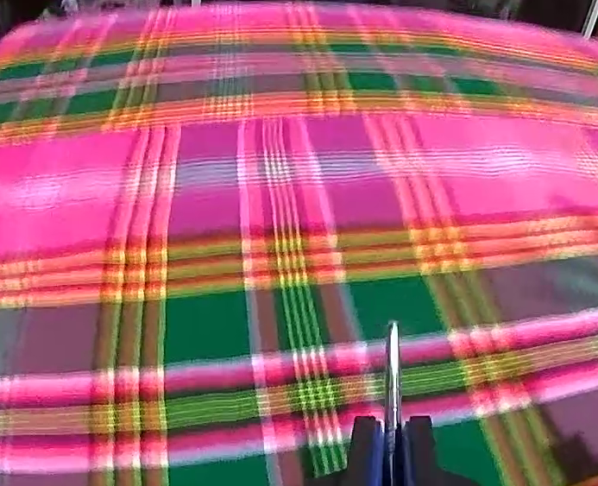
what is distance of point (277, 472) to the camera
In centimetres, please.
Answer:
About 16.7 centimetres.
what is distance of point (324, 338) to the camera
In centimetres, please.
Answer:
About 20.8 centimetres.
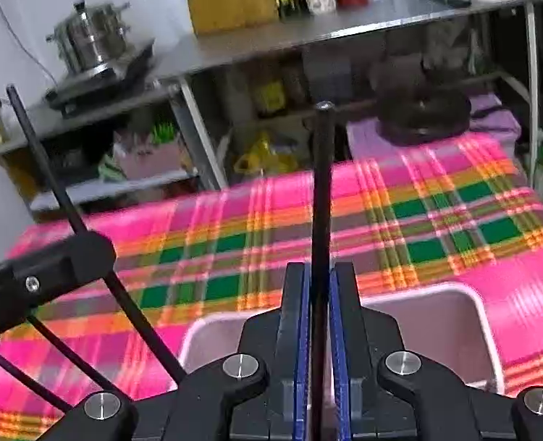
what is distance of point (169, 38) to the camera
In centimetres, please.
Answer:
About 155.2 centimetres.
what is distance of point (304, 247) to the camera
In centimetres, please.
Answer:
About 48.1 centimetres.
